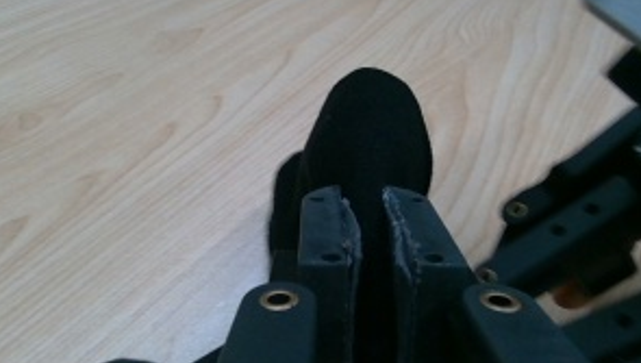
Does the spot at pixel (200, 342) lie beyond 89 millimeters of the camera? (yes/no)
yes
distance from camera to the spot at pixel (157, 161) (millimetres)? Number only.
230
I'd like the distance from the camera to the spot at pixel (274, 166). Answer in millimetres. Number only.
233
If you measured straight from the spot at pixel (185, 222) to the spot at pixel (274, 166) with a ruler, what would you get (millimetres)? Number only.
53
Which is the more faraway one, the spot at pixel (185, 222) or the spot at pixel (440, 177)?
spot at pixel (440, 177)
Could you work out the distance between the spot at pixel (200, 342) and the spot at pixel (103, 170) (millimetres)? Number only.
103
